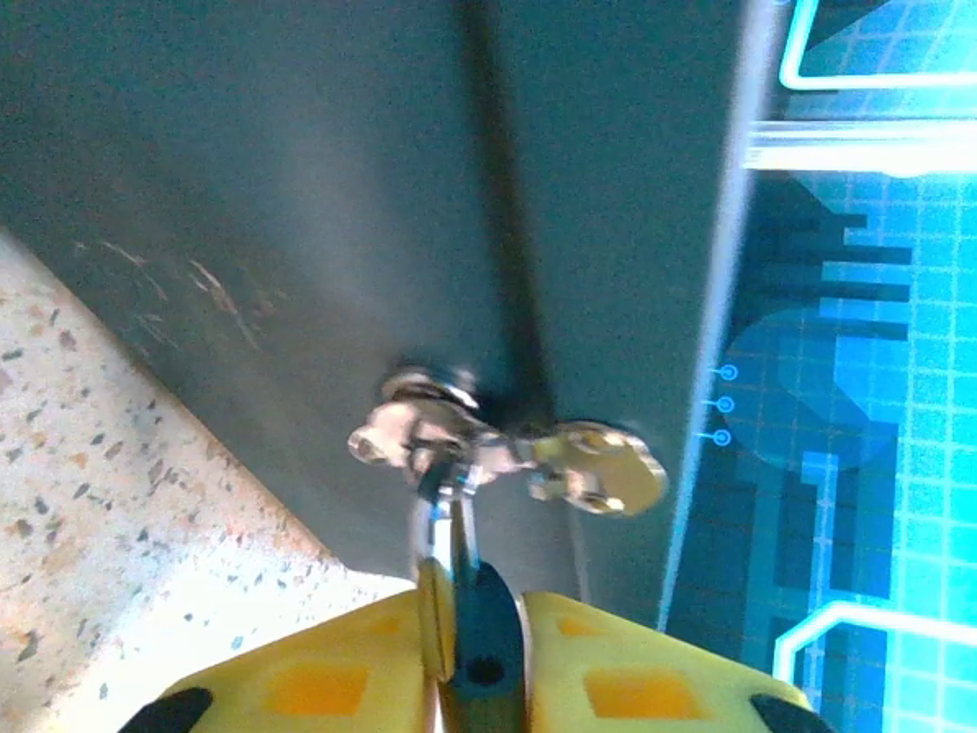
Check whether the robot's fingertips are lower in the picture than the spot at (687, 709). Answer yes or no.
No.

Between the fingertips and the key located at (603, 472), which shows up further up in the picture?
The key located at (603, 472).

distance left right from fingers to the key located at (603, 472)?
Right 1.5cm.

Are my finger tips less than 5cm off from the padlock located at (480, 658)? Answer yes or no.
Yes.

